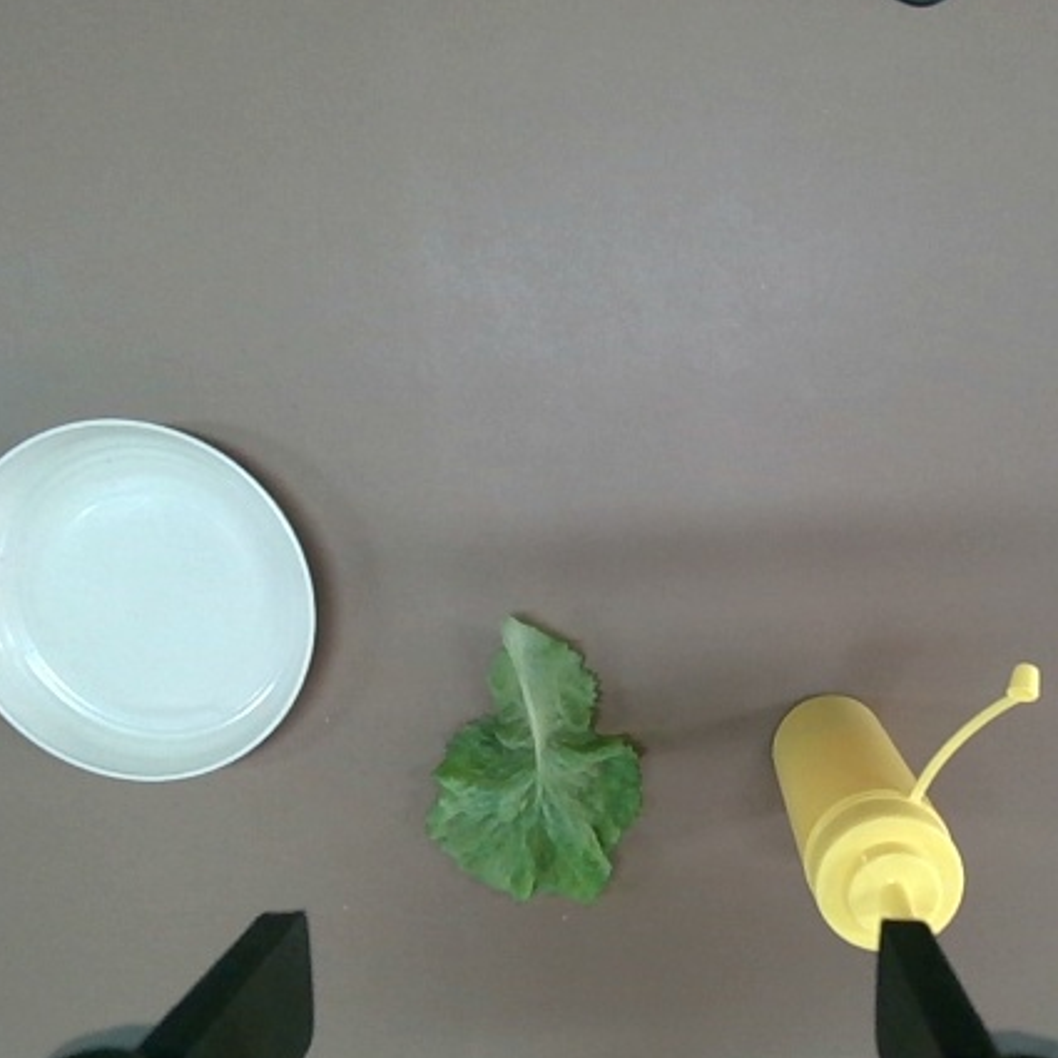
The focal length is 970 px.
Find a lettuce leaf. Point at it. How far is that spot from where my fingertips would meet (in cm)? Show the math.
Where the fingertips would meet: pixel (604, 942), depth ≈ 16.4 cm
Lettuce leaf: pixel (533, 800), depth ≈ 54.2 cm
Forward = object depth - fingertip depth = 54.2 - 16.4 = 37.8 cm
Right of the fingertips ≈ -6.5 cm
Down from the fingertips ≈ 5.8 cm
Distance = sqrt(forward^2 + right^2 + down^2) = sqrt(37.8^2 + (-6.5)^2 + 5.8^2) = 38.8 cm
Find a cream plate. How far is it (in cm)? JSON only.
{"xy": [128, 601], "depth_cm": 53.3}
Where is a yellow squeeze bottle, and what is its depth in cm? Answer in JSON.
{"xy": [862, 837], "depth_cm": 39.0}
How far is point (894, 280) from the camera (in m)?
0.50
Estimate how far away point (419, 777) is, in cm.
56.0
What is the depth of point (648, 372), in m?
0.51
